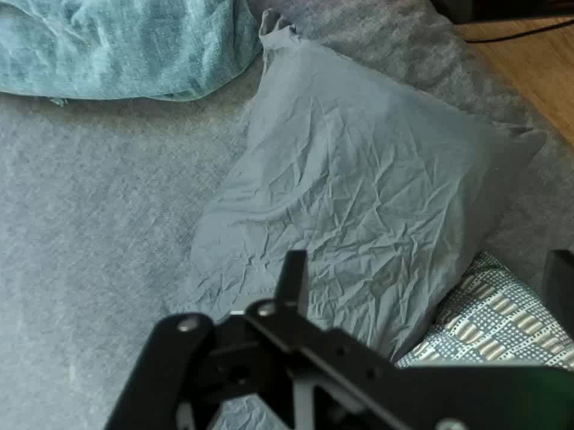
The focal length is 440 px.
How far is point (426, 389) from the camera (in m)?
0.080
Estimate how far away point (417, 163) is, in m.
0.573
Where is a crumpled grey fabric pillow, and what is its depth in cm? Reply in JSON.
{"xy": [354, 191], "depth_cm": 59.8}
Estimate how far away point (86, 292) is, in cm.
85.1
